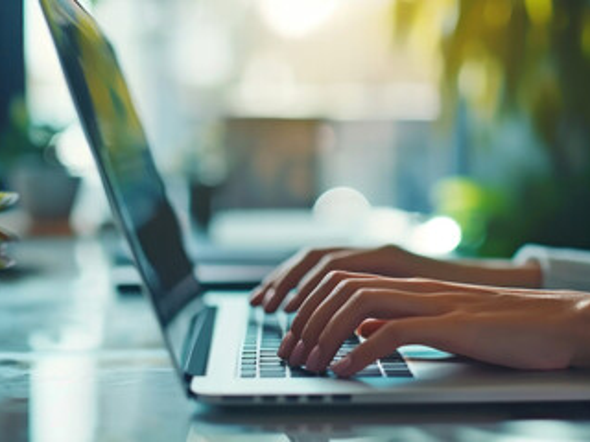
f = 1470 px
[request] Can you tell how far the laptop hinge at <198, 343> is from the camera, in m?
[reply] Approximately 0.795 metres
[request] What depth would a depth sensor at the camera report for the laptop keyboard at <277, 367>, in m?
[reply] Approximately 0.716 metres
